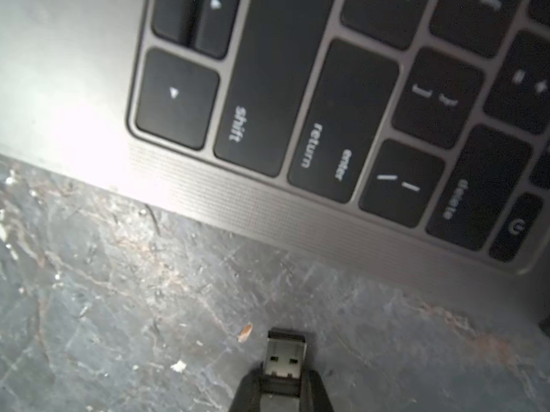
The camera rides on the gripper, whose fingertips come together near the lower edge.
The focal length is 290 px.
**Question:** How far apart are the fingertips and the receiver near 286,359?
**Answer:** Roughly 1.4 cm.

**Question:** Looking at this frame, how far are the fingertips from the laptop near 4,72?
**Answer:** Roughly 11.3 cm.

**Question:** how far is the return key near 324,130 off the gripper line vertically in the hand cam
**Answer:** 7.7 cm up.

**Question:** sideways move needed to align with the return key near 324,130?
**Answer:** 1.0 cm to the right.

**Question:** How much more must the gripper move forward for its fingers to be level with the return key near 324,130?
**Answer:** Roughly 1.0 cm.

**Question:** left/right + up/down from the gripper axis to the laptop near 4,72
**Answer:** 6.7 cm to the left, then 8.9 cm up.

